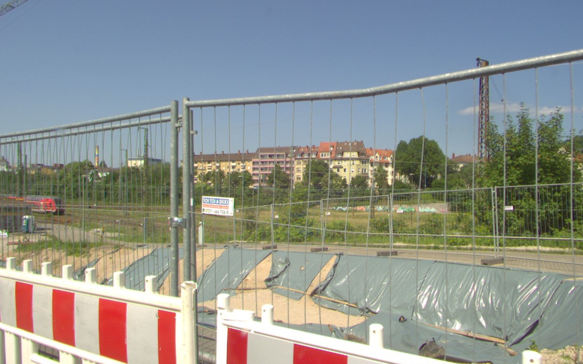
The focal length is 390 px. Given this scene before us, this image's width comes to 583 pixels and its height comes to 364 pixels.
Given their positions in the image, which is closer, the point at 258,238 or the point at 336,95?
the point at 336,95

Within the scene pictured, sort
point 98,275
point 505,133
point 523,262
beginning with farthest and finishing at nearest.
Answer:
1. point 98,275
2. point 505,133
3. point 523,262

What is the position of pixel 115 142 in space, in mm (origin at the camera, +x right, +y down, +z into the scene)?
(-1208, -260, 2748)

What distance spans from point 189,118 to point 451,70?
162cm

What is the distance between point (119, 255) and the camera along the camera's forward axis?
24823 mm

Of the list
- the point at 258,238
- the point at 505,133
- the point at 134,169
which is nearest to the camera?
the point at 134,169

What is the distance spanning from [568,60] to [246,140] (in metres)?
1.38

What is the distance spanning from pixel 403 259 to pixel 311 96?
1088 cm

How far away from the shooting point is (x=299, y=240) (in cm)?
2367

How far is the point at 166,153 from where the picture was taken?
269 cm

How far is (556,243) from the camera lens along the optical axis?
13.4 m

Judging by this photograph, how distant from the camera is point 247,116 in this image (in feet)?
6.77

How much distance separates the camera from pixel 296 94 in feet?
6.05

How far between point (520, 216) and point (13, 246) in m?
39.2

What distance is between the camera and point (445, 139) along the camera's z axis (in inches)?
53.8

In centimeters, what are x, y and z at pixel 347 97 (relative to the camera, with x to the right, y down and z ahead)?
(25, -36, 174)

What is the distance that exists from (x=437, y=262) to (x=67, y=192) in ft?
31.9

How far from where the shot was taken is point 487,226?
642 inches

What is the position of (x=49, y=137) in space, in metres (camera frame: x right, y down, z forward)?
(-2.10, -0.38, 3.49)

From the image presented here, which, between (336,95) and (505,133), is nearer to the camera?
(336,95)

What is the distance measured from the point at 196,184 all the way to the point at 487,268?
929 centimetres

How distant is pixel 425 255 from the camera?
42.6 ft

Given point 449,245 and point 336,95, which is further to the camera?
point 449,245
